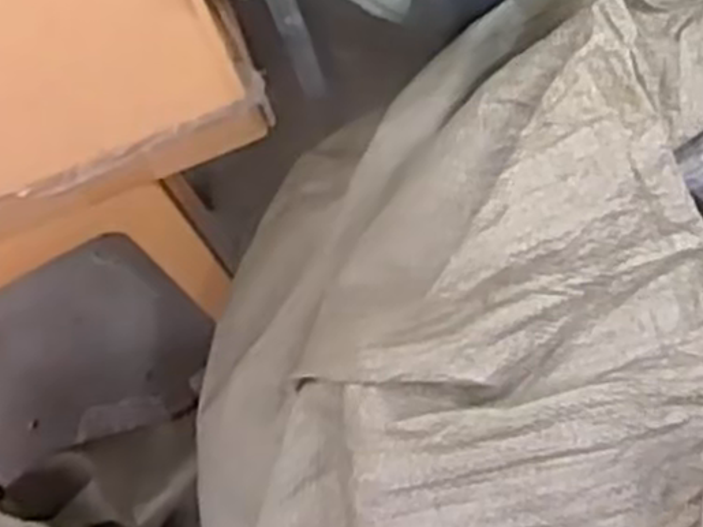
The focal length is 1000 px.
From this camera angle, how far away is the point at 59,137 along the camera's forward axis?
59.3 cm

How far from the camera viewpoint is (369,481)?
0.522 meters

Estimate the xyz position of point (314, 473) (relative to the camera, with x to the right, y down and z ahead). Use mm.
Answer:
(-16, 118, 591)

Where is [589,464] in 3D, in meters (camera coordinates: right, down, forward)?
(0.126, 0.105, 0.512)

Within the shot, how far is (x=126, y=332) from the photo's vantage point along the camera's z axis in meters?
1.216

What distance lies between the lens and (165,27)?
0.565 metres

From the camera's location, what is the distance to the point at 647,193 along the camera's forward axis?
0.508 m

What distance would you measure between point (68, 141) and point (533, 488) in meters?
0.318

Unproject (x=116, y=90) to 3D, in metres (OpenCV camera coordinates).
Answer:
(-0.123, -0.096, 0.583)

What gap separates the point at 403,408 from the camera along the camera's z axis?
530 millimetres

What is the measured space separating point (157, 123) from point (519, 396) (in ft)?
0.837

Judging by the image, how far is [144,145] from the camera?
601 mm

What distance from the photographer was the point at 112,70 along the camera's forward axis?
22.71 inches

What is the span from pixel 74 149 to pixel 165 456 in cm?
45.3

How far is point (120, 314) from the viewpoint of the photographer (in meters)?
1.227
